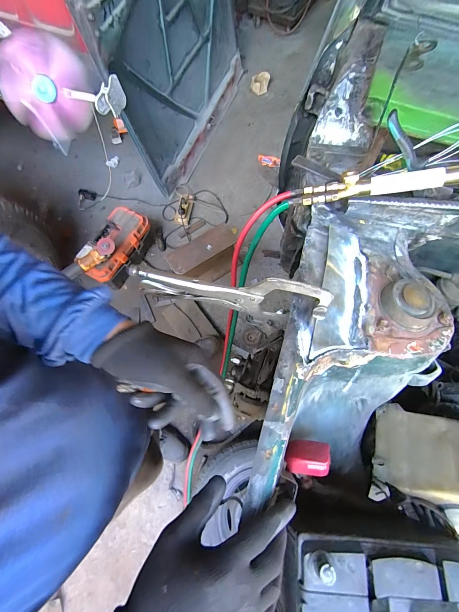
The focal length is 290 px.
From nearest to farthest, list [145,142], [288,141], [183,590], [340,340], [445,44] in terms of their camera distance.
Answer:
[183,590] < [340,340] < [445,44] < [288,141] < [145,142]

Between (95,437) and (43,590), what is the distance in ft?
0.424

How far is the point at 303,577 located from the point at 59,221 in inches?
79.01

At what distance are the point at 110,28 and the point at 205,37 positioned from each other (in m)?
0.871

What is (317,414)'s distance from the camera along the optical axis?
47.0cm

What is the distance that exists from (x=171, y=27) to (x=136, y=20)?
1.008 ft

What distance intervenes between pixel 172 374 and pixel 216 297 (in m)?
0.141

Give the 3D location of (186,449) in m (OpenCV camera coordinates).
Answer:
(-0.188, 0.623, 1.253)

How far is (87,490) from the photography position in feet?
0.950

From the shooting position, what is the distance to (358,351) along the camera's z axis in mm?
383

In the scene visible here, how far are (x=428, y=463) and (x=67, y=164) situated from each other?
2.170 metres

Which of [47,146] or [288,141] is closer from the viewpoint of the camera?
[288,141]

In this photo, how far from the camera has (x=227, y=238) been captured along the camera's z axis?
4.309ft

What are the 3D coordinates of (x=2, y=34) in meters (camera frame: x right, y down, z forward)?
(-0.837, -1.000, 1.067)

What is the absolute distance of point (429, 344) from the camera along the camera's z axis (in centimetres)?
39.1

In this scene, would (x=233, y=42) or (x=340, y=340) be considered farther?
(x=233, y=42)

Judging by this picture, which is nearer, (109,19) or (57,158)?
(109,19)

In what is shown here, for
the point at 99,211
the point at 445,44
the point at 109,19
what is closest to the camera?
the point at 445,44

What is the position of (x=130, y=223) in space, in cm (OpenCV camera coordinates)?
(-48.9, -40.8, 142.6)

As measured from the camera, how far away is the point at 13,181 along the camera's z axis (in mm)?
1853

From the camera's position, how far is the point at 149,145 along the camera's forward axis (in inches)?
60.05

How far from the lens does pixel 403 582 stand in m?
0.316

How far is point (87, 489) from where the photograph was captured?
0.289 m
